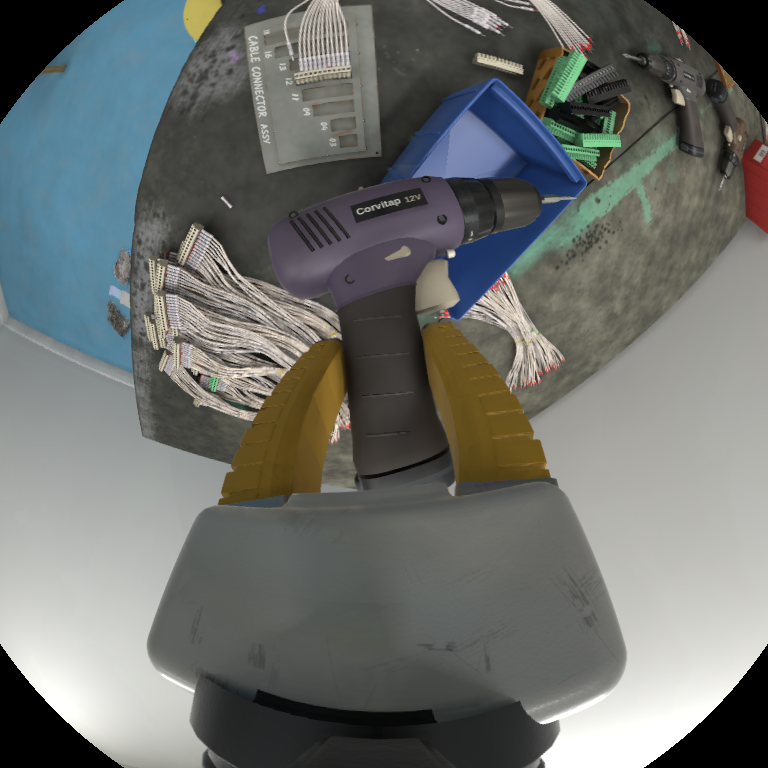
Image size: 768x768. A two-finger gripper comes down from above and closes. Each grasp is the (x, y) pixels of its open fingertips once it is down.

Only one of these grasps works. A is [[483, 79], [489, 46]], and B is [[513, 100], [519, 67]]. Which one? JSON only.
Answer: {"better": "A", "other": "blocked"}

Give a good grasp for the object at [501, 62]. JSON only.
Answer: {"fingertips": [[491, 77], [498, 51]]}

